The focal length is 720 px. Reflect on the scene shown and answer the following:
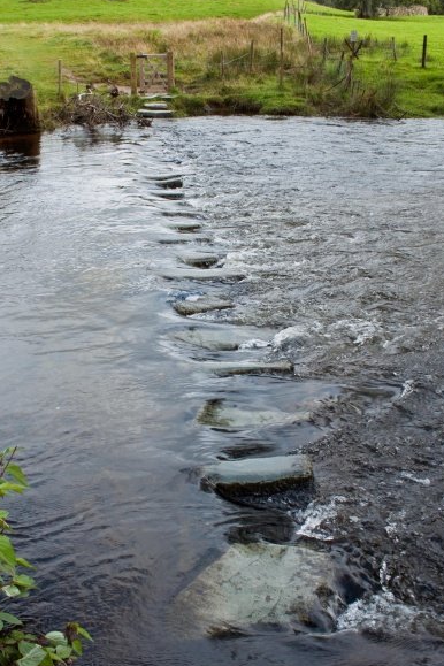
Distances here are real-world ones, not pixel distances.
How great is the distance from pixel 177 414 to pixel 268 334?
190 centimetres

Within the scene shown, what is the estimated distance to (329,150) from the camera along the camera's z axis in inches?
767

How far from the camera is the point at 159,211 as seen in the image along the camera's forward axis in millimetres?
13036

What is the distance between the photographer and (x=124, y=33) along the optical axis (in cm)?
3954

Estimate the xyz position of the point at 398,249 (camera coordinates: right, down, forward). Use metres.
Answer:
(2.55, -1.22, 10.39)

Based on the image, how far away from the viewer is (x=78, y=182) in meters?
15.5

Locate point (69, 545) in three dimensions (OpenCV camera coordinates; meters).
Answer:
(-0.90, 1.25, 4.26)

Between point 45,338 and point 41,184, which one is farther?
point 41,184

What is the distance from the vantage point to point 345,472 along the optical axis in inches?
196

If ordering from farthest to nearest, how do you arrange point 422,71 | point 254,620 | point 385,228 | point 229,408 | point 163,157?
point 422,71 > point 163,157 > point 385,228 > point 229,408 > point 254,620

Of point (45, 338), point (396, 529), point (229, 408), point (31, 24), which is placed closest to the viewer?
point (396, 529)

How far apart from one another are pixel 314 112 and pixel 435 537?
83.5ft

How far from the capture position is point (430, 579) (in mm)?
3970

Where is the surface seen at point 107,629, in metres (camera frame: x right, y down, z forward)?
(-0.57, 1.49, 3.66)

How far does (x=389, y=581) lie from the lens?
13.0 feet

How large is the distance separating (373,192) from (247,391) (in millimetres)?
9222

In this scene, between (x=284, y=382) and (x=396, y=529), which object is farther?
(x=284, y=382)

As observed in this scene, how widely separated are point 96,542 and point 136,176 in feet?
42.2

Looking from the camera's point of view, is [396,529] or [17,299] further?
[17,299]

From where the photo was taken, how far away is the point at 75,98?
969 inches

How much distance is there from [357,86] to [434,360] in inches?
955

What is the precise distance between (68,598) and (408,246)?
7995mm

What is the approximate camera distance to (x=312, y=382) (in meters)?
6.31
